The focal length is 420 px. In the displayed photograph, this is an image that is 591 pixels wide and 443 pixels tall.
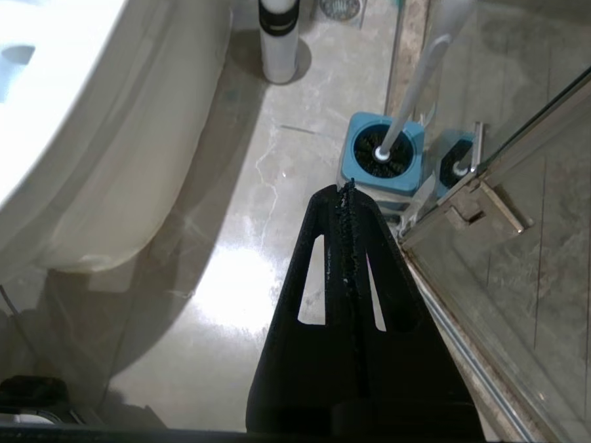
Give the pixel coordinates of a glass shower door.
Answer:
(534,148)

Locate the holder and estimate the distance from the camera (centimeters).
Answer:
[383,154], 54.8 centimeters

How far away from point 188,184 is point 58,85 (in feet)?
1.337

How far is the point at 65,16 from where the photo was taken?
316 mm

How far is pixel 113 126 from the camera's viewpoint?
0.389 m

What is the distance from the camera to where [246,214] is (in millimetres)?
694

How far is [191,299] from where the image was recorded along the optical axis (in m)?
0.654

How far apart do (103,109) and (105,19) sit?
2.64 inches

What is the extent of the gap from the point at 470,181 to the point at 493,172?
32 mm

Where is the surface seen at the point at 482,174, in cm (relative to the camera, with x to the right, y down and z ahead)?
(16.0, -4.1, 36.2)

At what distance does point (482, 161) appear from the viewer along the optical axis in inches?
14.34

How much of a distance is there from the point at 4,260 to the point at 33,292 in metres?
0.363

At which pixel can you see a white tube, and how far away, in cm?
(279, 30), 63.9 cm

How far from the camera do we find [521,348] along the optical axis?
0.621m

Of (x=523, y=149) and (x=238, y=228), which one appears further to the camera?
(x=238, y=228)

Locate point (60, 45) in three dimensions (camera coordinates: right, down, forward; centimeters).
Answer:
(-17.3, -12.9, 30.9)

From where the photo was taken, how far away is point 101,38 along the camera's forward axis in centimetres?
31.1

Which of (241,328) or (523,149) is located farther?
(241,328)

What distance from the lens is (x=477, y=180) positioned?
371 mm
